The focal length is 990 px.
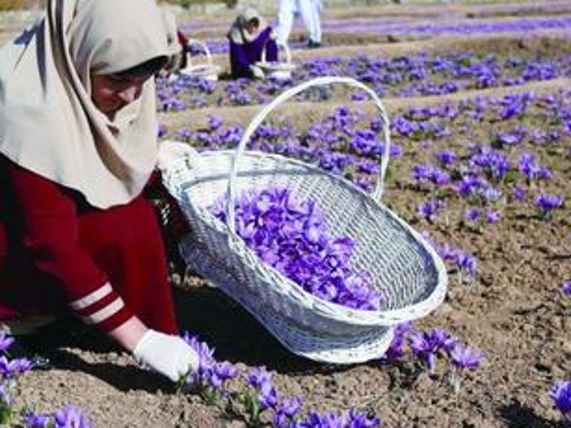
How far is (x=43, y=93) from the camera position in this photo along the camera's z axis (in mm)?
4014

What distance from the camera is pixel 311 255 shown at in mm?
4572

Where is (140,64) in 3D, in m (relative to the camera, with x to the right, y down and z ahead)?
(-0.58, -0.59, 3.95)

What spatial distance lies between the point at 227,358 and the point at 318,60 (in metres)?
13.5

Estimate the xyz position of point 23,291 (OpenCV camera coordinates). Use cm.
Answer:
(-118, 35, 440)

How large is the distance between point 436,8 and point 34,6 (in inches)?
851

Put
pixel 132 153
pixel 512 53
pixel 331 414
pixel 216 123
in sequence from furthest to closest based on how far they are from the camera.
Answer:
pixel 512 53
pixel 216 123
pixel 132 153
pixel 331 414

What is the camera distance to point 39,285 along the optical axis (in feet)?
14.3

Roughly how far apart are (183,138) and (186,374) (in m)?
5.83

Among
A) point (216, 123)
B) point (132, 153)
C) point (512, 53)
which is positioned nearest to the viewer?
point (132, 153)

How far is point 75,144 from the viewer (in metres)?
4.05

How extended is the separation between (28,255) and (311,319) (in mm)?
1301

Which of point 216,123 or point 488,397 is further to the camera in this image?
point 216,123

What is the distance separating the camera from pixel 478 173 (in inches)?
320

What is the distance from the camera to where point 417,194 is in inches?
302

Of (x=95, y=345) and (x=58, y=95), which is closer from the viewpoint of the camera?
(x=58, y=95)

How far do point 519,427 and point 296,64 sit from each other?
45.2 ft

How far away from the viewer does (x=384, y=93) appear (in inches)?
523

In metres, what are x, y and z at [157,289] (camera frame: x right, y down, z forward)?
(-0.57, 0.34, 4.38)

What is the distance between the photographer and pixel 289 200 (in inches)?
194

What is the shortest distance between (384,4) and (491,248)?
43963mm

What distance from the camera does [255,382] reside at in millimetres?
3951
